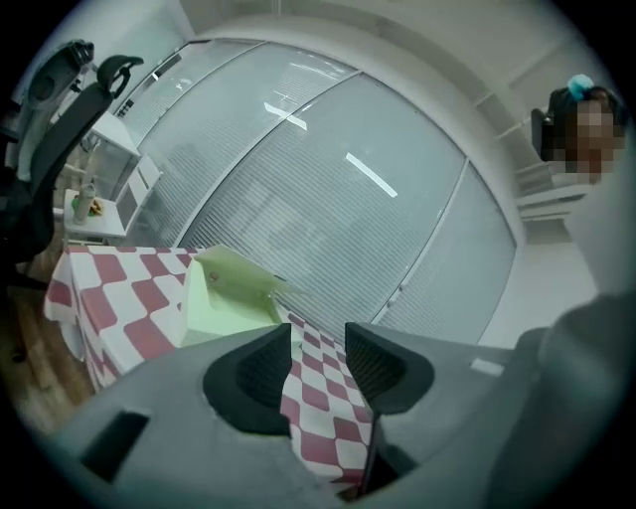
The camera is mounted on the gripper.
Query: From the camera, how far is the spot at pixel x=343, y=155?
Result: I'd estimate 72.2 cm.
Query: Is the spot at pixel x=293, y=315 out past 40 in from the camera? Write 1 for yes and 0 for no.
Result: 0
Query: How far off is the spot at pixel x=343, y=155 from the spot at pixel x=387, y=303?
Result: Around 82.1 cm, point to point.
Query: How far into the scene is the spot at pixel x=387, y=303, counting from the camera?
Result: Its depth is about 71.9 cm.
